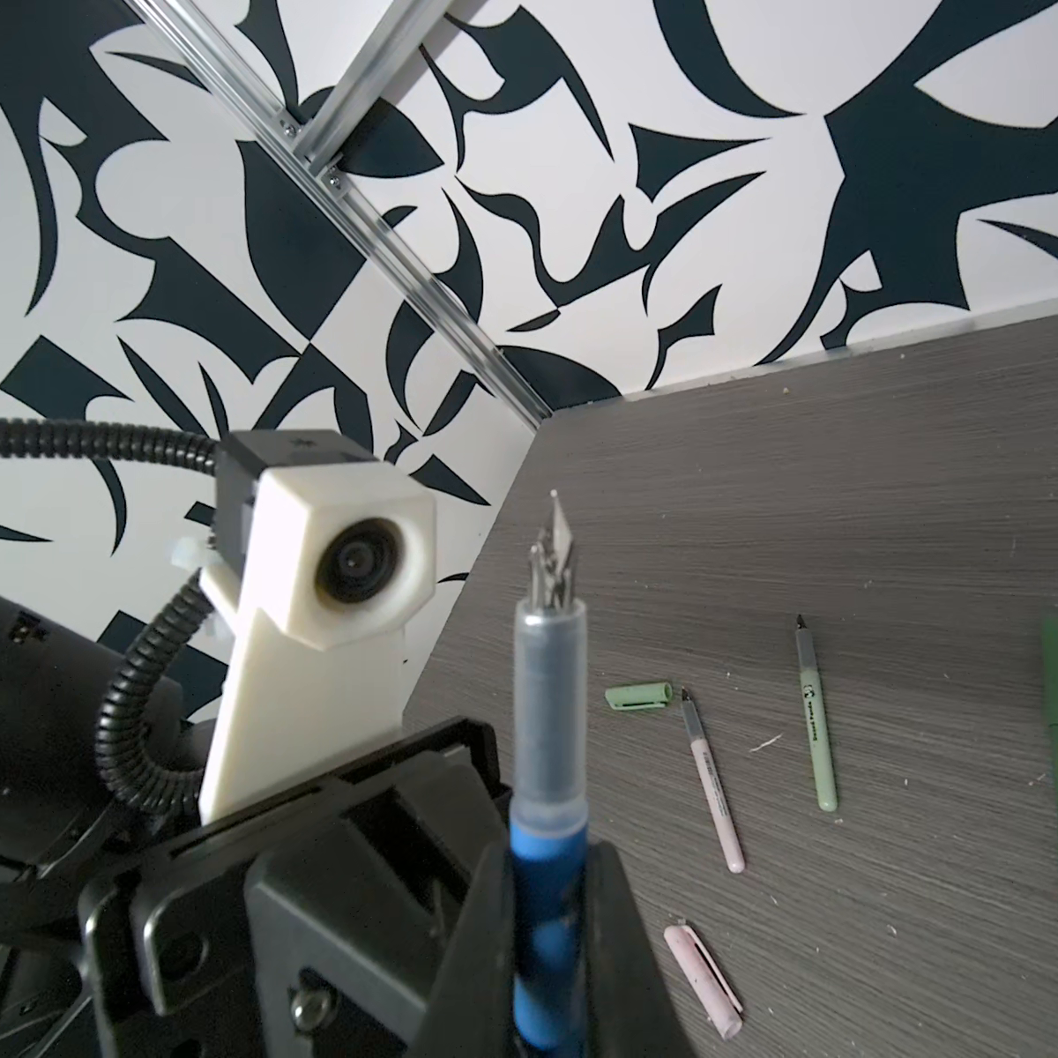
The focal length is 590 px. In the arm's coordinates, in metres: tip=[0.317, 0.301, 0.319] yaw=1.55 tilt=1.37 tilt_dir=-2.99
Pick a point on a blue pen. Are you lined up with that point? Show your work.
Blue pen: pixel (547, 733)
Where the gripper would land if it went straight down: below the image
Offset right in the image ≈ 0.017 m
Offset up in the image ≈ 0.008 m
Image right, in the arm's axes = (cos(yaw), sin(yaw)) = (cos(1.55), sin(1.55)) = (0.021, 1.000)
Image up, in the arm's axes = (-sin(yaw), cos(yaw)) = (-1.000, 0.021)
Move = offset right * image right + offset up * image up = 0.017 * (0.021, 1.000) + 0.008 * (-1.000, 0.021) = (-0.008, 0.017) m
Goal = tip + move = (0.317, 0.301) + (-0.008, 0.017) = (0.309, 0.318) m
Length of the move = sqrt((-0.008)^2 + 0.017^2) = 0.019 m
Lined up (within 0.02 m)? 0.019 < 0.02, so yes
